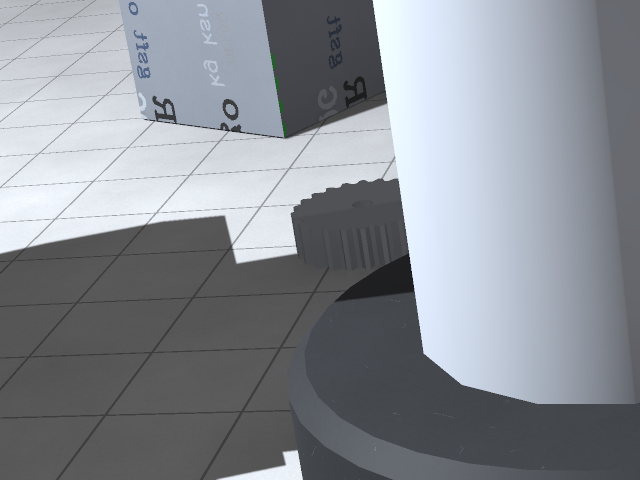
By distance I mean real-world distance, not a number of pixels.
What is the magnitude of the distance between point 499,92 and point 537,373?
0.165 ft

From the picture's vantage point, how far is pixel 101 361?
440 mm

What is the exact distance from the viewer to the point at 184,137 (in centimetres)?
60.9

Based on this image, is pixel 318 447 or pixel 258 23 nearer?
pixel 318 447

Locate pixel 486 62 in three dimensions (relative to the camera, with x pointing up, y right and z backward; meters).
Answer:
(0.029, 0.027, -0.285)

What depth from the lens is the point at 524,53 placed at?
282 millimetres

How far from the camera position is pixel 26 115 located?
0.667 m

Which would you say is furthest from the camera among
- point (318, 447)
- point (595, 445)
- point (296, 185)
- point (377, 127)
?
point (377, 127)

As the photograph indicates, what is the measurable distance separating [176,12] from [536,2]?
337 millimetres

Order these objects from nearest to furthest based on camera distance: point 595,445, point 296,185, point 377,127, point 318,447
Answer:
point 595,445 < point 318,447 < point 296,185 < point 377,127

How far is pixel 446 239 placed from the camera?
306 millimetres

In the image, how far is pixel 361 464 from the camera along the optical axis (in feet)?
0.991

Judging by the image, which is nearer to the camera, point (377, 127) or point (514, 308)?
point (514, 308)

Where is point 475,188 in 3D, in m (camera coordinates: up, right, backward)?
(0.009, 0.026, -0.297)

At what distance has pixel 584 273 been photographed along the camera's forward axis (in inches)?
11.55

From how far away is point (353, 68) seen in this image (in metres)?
0.609

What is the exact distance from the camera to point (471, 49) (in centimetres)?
28.6

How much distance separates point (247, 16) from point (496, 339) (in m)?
0.292

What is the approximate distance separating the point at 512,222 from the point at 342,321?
0.218ft

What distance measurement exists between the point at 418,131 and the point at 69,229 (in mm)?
251

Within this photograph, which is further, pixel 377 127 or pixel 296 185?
pixel 377 127

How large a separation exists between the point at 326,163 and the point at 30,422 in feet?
0.574

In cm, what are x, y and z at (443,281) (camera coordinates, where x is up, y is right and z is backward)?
(-0.7, 2.2, -31.2)
